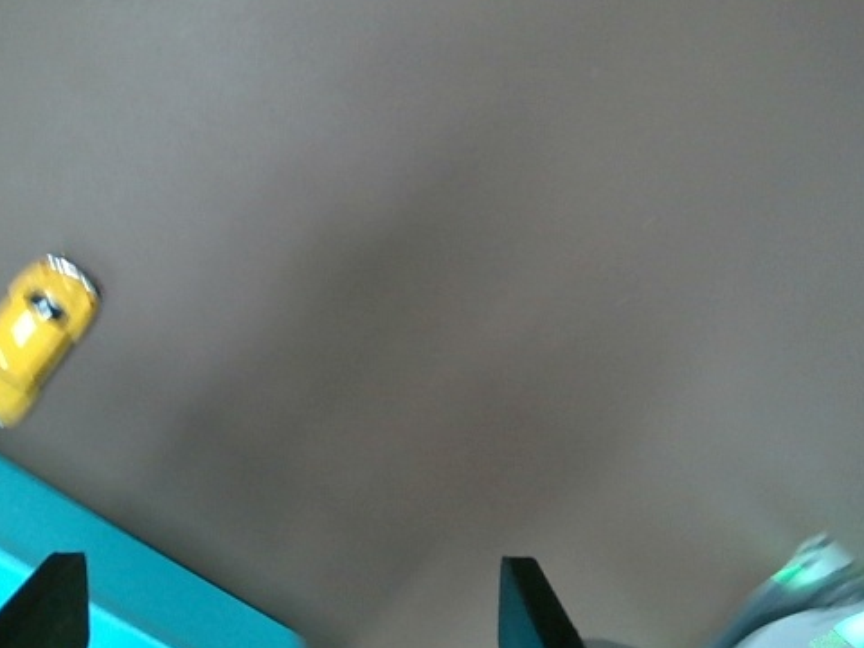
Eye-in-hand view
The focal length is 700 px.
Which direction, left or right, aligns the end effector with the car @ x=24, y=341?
Left, I think.
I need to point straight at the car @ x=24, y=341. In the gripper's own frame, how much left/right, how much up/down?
It's 6.0in to the left and 1.0in up in the gripper's frame.
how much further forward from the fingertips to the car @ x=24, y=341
Approximately 7.7in.
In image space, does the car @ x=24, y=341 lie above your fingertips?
Yes.
